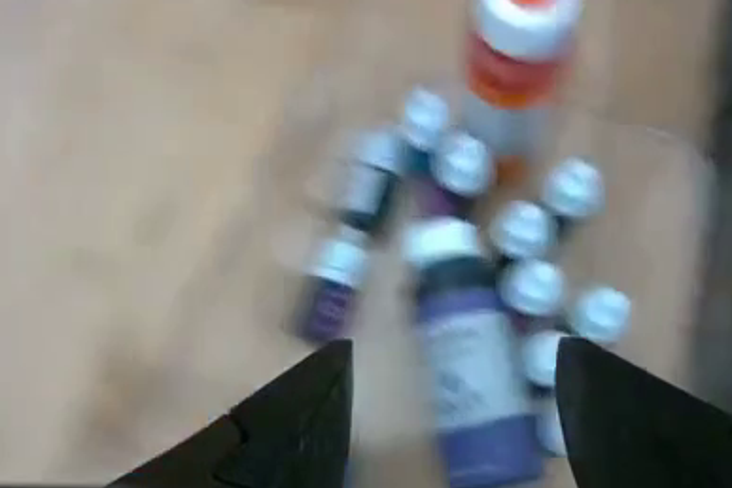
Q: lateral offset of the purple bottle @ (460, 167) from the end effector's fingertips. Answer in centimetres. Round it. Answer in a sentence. The lateral offset of the purple bottle @ (460, 167) from the gripper fingertips is 2 centimetres to the right.
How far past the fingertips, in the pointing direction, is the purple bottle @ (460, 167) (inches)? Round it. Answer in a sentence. The approach depth from the fingertips to the purple bottle @ (460, 167) is about 5 inches.
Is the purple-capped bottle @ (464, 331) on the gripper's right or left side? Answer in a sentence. Relative to my fingers, the purple-capped bottle @ (464, 331) is on my right.
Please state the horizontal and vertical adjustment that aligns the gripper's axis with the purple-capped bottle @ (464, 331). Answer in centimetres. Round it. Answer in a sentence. The sideways and vertical offset from the gripper's axis to the purple-capped bottle @ (464, 331) is 2 centimetres to the right and 4 centimetres down.
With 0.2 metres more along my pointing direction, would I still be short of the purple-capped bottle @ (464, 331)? no
